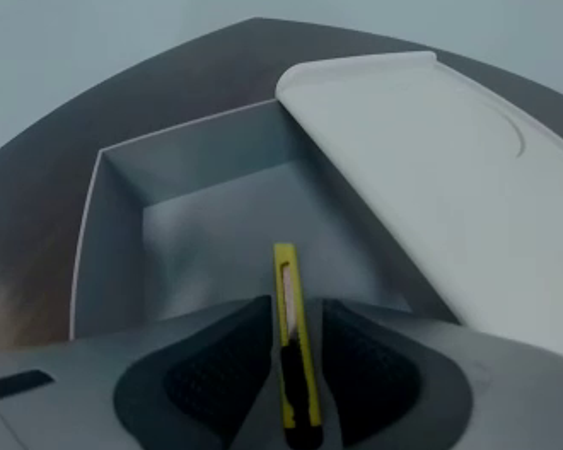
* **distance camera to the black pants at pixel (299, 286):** not in frame
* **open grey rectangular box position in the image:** (113, 225)
